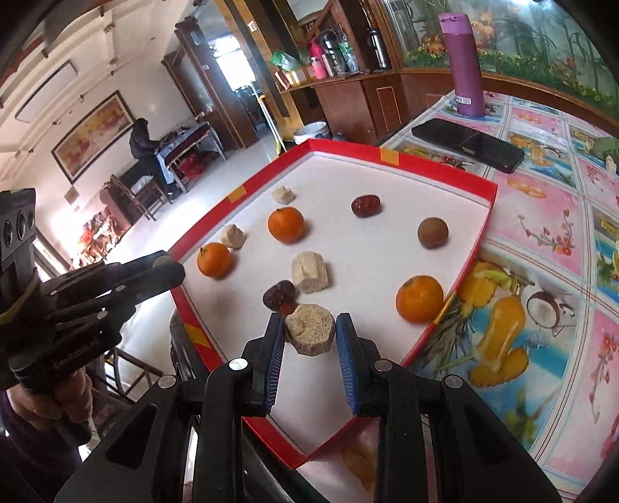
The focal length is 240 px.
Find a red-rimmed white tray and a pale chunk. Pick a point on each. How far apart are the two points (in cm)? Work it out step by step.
Red-rimmed white tray: pixel (370, 255), depth ≈ 18.9 cm
Pale chunk: pixel (310, 278), depth ≈ 16.6 cm
Gap in the image plane ≈ 5.2 cm
Depth gap = 18.9 - 16.6 = 2.3 cm
Straight-line distance = √(gap in the image plane² + depth gap²) = √(5.2² + 2.3²) = 5.7 cm
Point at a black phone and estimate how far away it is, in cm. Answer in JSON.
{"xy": [486, 149], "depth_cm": 22.3}
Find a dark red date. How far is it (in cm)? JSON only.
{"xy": [364, 206], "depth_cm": 20.9}
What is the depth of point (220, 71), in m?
2.554
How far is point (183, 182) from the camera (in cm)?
328.6
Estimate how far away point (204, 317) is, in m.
0.204
